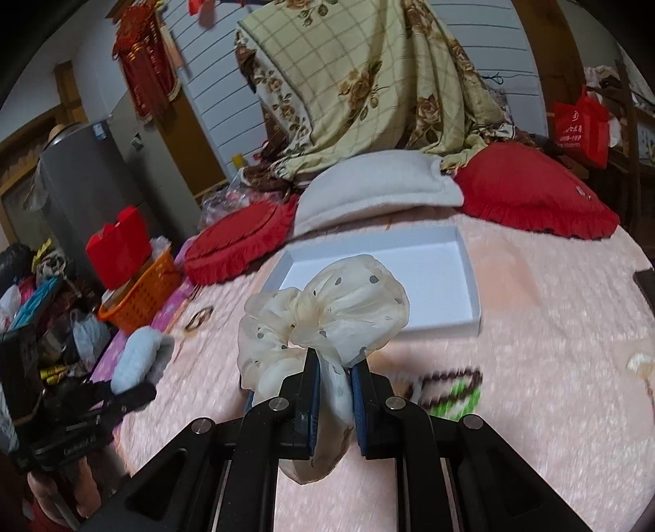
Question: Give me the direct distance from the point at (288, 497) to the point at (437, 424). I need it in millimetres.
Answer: 225

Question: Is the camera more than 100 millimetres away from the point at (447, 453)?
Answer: No

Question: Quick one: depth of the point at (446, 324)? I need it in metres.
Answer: 0.256

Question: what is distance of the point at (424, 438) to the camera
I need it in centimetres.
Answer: 6.0

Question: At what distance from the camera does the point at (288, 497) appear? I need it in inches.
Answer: 7.6

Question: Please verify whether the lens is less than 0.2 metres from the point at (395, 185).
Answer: No

